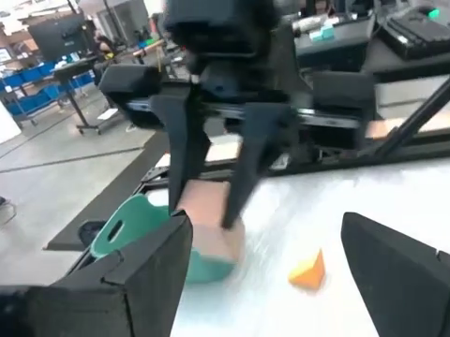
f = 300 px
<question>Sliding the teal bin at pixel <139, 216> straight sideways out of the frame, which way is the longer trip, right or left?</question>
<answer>right</answer>
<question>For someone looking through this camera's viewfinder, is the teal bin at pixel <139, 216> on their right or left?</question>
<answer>left</answer>
